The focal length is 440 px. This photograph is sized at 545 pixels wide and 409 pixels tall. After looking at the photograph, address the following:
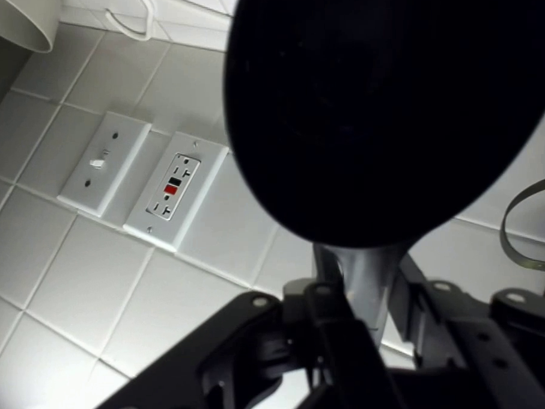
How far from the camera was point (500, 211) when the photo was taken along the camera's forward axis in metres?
0.352

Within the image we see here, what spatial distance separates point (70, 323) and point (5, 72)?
16.48 inches

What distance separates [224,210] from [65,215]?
21.2cm

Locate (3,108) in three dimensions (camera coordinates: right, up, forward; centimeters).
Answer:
(-38.4, 13.7, 64.0)

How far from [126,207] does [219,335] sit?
1.406ft

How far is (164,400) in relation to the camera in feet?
0.277

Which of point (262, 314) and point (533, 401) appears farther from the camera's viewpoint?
point (262, 314)

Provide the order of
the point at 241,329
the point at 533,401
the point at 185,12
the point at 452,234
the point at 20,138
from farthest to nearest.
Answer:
the point at 20,138
the point at 185,12
the point at 452,234
the point at 241,329
the point at 533,401

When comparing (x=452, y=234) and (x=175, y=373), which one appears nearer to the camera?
(x=175, y=373)

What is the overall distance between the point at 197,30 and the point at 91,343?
1.156 ft

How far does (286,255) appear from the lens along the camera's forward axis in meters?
0.406

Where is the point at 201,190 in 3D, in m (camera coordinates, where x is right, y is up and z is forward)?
(-0.074, 0.014, 0.461)

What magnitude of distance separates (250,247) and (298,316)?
304 millimetres

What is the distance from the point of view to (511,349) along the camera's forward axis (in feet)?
0.300

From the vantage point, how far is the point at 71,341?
46.4cm

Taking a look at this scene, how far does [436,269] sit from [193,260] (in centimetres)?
23.0

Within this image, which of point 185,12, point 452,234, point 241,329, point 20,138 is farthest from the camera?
point 20,138

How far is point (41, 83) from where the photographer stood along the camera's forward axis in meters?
0.629

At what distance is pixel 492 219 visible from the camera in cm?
35.3

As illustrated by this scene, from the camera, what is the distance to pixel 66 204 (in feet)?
1.747

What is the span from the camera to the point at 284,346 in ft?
0.391

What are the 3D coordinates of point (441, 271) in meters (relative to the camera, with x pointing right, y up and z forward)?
(0.139, -0.055, 0.359)

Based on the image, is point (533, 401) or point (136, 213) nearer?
point (533, 401)
